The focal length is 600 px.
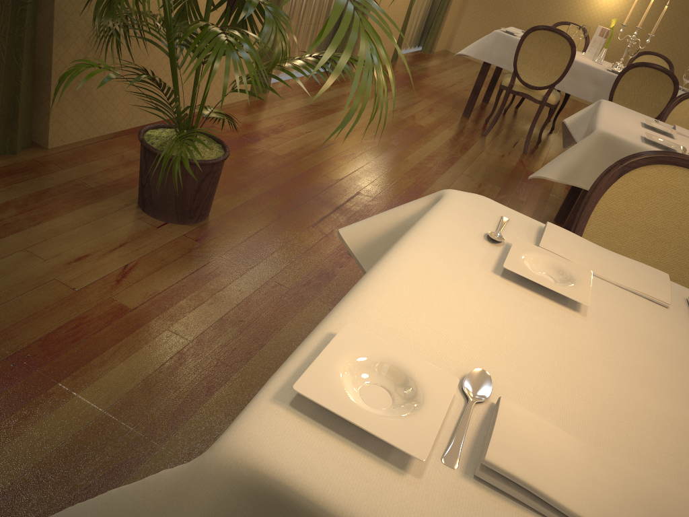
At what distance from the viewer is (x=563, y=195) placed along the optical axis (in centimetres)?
421

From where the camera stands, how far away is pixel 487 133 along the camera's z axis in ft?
16.3

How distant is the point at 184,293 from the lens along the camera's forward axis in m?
2.01

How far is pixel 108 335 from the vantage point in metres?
1.74

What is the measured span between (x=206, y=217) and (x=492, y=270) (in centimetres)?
163

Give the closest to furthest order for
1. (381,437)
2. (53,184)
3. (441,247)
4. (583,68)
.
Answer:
(381,437) → (441,247) → (53,184) → (583,68)

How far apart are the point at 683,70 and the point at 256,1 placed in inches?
287

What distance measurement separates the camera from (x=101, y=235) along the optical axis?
2153mm

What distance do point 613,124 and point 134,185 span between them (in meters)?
2.19

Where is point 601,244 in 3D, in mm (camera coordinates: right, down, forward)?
(696, -39, 1617)

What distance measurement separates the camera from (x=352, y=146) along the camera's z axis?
379 cm

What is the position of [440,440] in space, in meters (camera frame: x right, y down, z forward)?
(0.11, 0.21, 0.67)

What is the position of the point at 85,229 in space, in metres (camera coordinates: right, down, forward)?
(-0.94, -0.11, 2.16)

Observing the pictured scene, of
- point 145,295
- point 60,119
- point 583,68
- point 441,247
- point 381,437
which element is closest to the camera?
point 381,437

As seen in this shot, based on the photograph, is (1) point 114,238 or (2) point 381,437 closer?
(2) point 381,437

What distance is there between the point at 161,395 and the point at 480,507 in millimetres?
1186

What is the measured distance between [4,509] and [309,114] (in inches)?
128

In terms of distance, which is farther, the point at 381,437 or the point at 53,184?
the point at 53,184

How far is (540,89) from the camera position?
4.69 m

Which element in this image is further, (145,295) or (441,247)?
(145,295)

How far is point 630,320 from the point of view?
1077mm

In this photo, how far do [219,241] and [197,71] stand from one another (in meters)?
0.64

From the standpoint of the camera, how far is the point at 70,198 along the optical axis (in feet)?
7.57
